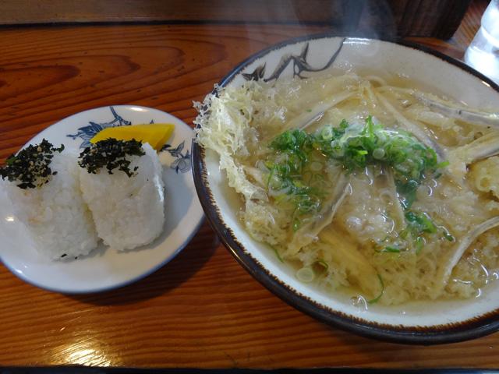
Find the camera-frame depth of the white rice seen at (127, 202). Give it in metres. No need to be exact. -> 0.23 metres.
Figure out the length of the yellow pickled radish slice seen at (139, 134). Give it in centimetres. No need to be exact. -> 6 centimetres.
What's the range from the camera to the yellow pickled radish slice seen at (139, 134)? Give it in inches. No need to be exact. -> 11 inches.
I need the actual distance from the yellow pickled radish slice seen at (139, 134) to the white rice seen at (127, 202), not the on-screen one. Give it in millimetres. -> 68 millimetres.
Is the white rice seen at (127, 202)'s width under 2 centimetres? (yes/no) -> No.
